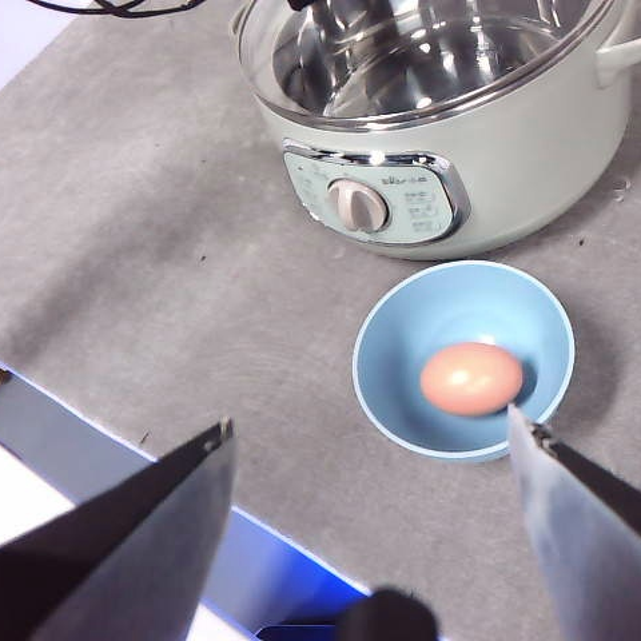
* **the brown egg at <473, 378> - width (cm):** 5.8
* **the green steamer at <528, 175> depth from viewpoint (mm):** 350
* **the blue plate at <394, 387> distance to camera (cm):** 35.9
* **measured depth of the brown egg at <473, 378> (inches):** 13.2
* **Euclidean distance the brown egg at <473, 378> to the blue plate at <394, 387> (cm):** 5.0
